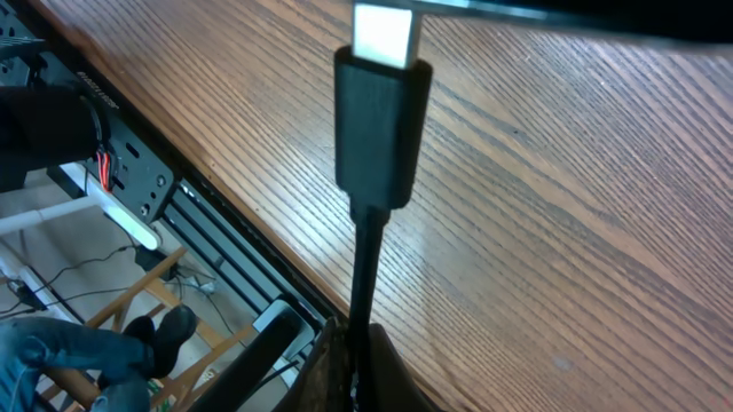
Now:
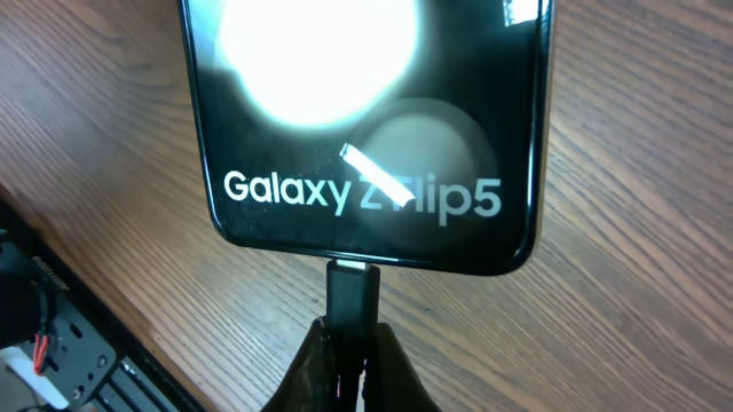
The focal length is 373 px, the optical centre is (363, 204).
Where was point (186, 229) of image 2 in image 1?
[229, 38]
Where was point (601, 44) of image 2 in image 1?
out of view
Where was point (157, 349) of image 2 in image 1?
[213, 175]
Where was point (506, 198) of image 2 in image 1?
moved
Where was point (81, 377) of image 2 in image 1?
[145, 195]
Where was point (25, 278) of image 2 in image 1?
[74, 93]
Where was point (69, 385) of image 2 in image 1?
[135, 202]
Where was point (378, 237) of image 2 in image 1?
moved
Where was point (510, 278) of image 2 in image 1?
[638, 93]
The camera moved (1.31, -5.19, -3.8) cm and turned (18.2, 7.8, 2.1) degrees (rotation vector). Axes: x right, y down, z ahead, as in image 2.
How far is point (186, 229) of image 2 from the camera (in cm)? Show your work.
Match in image 1: (229, 38)
Lens distortion: small
Without the rotation = (229, 38) rotated by (-18.2, -7.8, -2.1) degrees = (178, 166)
Shift in y = 166 - 229 = -63 px
Pixels from centre = 166 - 204 = -38 px
Depth = (focal length × move down - pixels from centre × move ahead) / shift = (373 × (-5.19) - (-38) × (-3.8)) / (-63) = (-1935.87 - 144.4) / (-63) = -2080.27 / (-63) = 33.0 cm
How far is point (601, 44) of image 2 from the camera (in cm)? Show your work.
Match in image 1: out of view, so can't triangulate
Depth by eye ≈ 25.1 cm
